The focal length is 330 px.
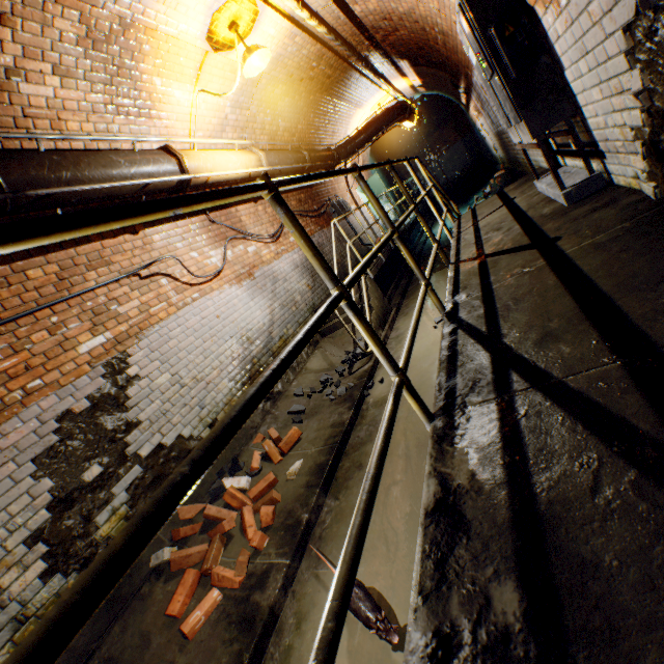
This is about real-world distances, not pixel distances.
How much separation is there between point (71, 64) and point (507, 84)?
13.0 feet

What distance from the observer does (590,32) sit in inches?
69.4

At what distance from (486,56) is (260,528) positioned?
14.8ft

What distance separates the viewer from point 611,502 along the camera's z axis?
0.82m

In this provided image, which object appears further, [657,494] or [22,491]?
[22,491]

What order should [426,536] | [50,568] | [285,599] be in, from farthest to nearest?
1. [50,568]
2. [285,599]
3. [426,536]

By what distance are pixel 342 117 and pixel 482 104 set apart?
4305 millimetres

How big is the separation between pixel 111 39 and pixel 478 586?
5075 millimetres

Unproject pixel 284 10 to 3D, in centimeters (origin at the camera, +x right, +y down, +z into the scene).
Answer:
(-66, -448, 463)

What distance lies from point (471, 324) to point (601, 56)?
1579 millimetres

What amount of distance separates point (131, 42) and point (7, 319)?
3.10 m

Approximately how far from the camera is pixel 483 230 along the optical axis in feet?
12.8

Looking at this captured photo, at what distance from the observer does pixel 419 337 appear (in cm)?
505

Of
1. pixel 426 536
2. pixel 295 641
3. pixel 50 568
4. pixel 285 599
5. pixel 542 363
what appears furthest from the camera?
pixel 50 568

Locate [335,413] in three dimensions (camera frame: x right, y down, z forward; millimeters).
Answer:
(47, 1048, 4273)

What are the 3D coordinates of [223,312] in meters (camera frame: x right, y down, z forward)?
(-1.67, -0.30, 5.12)

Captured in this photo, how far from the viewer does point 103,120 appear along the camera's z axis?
145 inches

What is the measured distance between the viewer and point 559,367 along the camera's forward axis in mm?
1307

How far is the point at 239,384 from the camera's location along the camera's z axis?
4.80 meters

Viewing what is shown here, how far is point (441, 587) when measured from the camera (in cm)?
89

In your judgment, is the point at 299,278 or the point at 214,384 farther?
the point at 299,278

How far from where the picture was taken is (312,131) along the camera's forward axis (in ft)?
28.5

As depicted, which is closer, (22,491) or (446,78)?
(22,491)
